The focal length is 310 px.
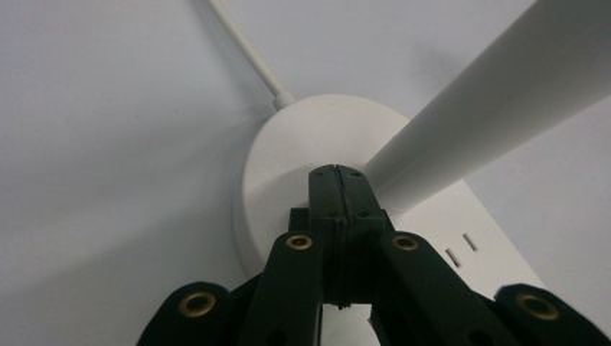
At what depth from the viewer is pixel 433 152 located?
0.080m

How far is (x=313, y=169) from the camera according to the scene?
0.386 ft

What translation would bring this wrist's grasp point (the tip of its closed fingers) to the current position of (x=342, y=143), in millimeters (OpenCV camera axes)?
(5, -20, 14)

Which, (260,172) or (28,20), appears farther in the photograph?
(28,20)

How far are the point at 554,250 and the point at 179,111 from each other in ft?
0.731

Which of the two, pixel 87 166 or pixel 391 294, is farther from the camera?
pixel 87 166

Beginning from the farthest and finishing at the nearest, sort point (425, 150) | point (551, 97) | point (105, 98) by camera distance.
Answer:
1. point (105, 98)
2. point (425, 150)
3. point (551, 97)

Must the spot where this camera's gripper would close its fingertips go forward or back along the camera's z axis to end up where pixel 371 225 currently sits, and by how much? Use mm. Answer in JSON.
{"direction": "back", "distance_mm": 41}

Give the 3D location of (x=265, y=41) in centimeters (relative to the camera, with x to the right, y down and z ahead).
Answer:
(-2.3, -7.6, 18.0)

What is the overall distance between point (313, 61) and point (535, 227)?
0.167 metres

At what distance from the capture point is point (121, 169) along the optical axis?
0.407 ft

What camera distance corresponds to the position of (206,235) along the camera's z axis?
0.407ft

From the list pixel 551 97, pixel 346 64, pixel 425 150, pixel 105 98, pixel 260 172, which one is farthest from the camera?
pixel 346 64

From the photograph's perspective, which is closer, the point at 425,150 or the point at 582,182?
the point at 425,150

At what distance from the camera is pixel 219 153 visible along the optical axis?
0.141 meters

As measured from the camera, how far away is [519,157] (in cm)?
21.3

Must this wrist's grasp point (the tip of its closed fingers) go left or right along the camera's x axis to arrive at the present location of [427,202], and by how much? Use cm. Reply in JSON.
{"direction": "right", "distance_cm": 4.0}

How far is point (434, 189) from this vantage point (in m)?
0.089

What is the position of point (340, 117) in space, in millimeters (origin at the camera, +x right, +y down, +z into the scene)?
(15, -24, 134)

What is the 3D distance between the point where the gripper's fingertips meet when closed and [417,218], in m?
0.037

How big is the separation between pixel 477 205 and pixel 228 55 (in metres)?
0.144

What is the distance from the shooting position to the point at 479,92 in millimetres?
65

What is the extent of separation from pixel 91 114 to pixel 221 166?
5.7cm

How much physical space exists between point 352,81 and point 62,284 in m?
0.167

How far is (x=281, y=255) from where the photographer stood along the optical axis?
6.4cm

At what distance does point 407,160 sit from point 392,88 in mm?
135

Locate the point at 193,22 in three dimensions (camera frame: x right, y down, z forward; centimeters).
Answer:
(-6.1, -8.2, 16.9)
